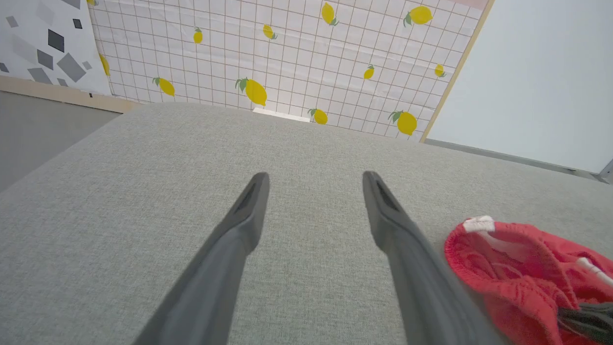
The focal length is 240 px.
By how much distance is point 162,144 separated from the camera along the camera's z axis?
30.2 cm

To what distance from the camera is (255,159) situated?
30.1 cm

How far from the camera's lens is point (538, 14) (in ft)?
2.643

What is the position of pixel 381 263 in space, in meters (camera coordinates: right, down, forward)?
(0.065, 0.079, 0.213)

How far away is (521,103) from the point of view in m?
1.012

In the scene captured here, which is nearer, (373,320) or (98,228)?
(373,320)

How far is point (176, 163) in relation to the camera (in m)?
0.275

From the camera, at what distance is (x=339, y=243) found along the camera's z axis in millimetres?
222

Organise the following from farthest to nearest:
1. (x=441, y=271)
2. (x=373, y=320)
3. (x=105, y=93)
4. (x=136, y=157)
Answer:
(x=105, y=93) > (x=136, y=157) > (x=373, y=320) > (x=441, y=271)

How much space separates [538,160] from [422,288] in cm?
159.8

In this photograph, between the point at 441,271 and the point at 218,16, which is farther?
the point at 218,16

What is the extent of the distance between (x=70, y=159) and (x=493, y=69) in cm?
129.7

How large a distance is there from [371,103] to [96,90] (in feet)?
3.562

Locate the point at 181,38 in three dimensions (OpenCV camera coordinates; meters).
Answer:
(-0.425, -0.455, 0.780)

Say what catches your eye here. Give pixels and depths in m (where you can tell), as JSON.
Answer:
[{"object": "garment", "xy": [513, 274]}, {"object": "lemon-print grid screen", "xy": [287, 54], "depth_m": 0.797}]

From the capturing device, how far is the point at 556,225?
0.297 m

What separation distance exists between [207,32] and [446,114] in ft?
3.365

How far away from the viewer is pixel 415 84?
833 mm
